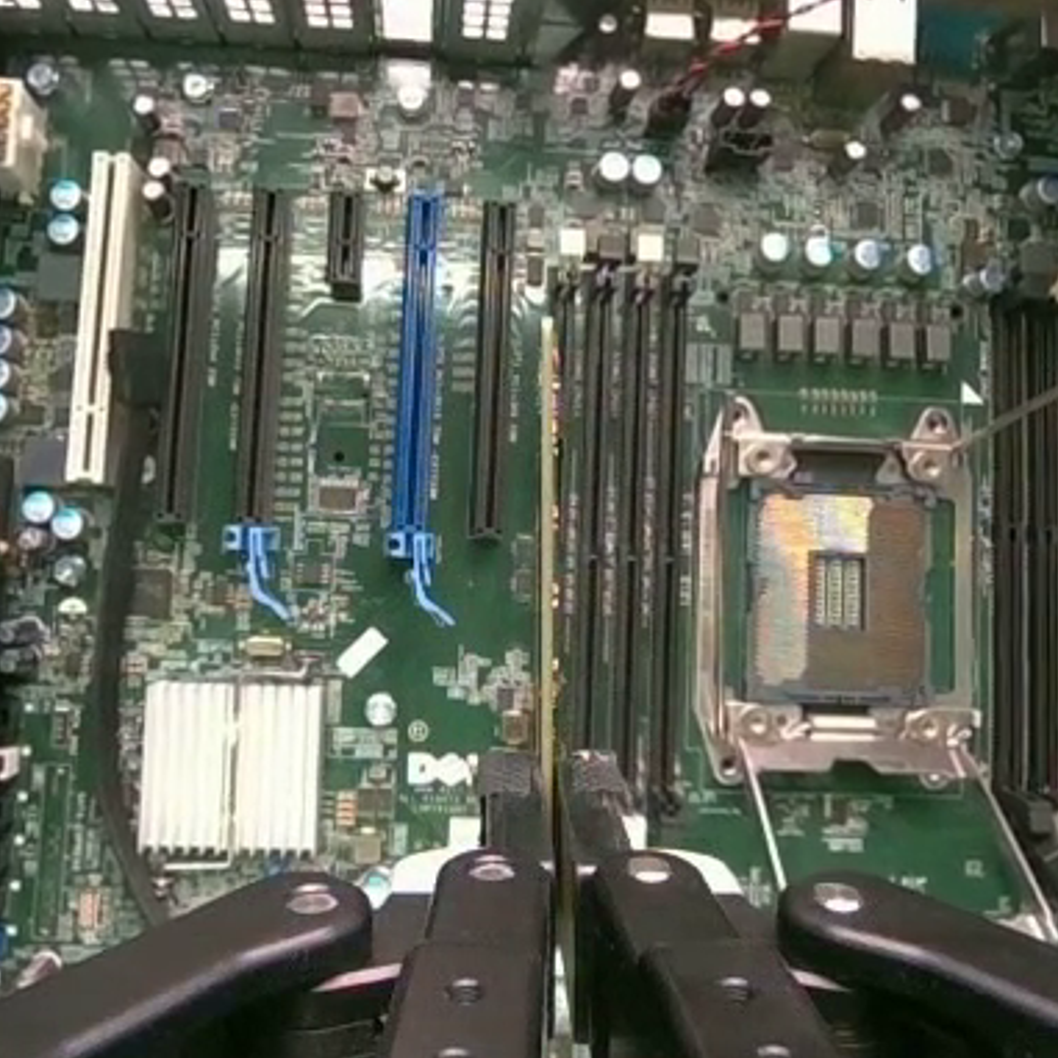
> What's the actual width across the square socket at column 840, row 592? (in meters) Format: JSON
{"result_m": 0.048}
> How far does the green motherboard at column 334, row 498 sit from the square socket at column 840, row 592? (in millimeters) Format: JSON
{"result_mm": 138}
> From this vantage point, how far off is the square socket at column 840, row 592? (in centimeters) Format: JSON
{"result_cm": 29.4}
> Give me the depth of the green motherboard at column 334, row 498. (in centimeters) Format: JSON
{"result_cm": 28.9}
